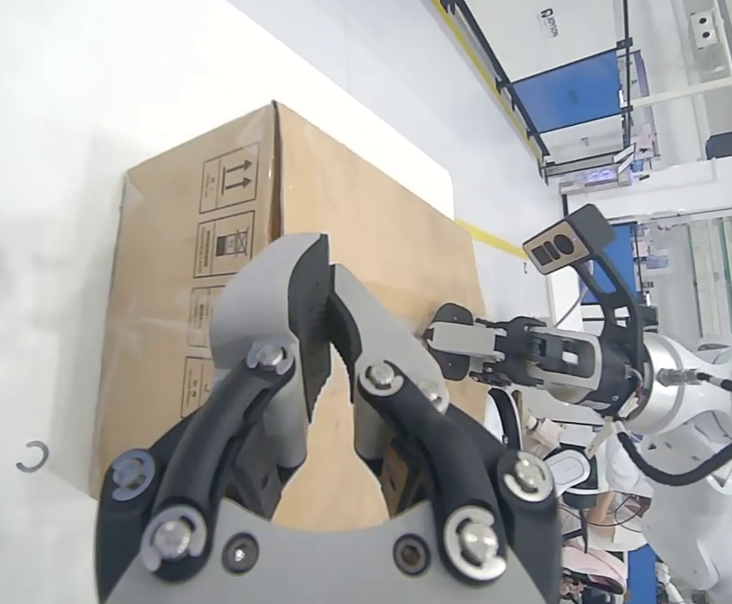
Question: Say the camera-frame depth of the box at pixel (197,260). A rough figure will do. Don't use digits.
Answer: twenty-two centimetres

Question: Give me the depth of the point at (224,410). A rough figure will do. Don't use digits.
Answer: eight centimetres

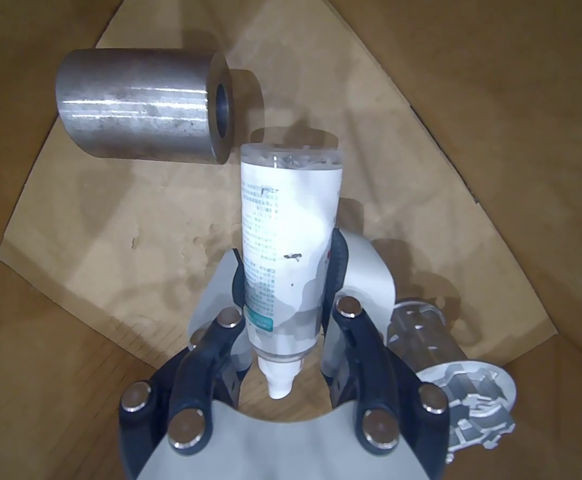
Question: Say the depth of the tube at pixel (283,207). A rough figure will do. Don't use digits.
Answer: nine centimetres

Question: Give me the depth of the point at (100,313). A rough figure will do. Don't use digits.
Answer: sixteen centimetres

